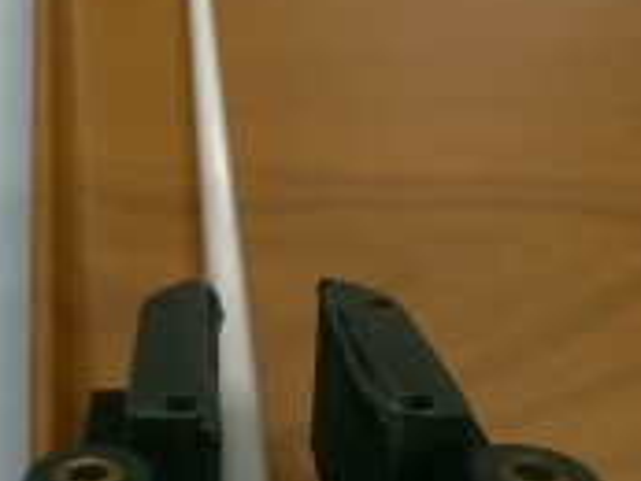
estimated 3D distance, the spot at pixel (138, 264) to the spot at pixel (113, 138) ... 3 centimetres
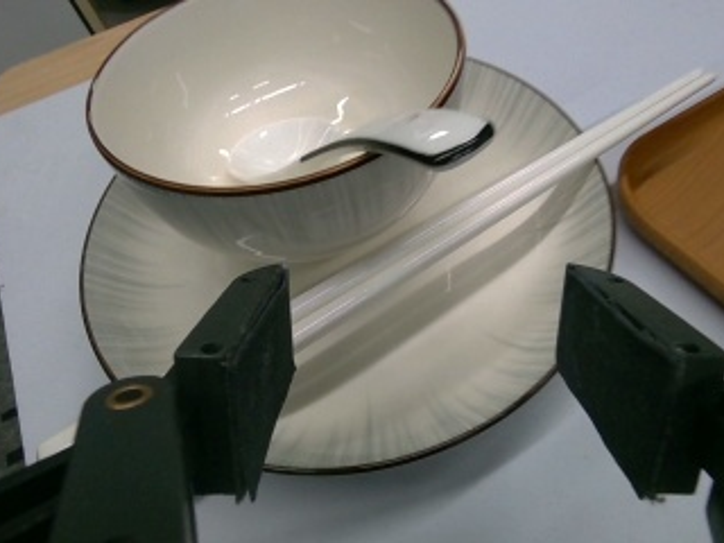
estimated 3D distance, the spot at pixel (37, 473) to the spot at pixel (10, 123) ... 28 centimetres
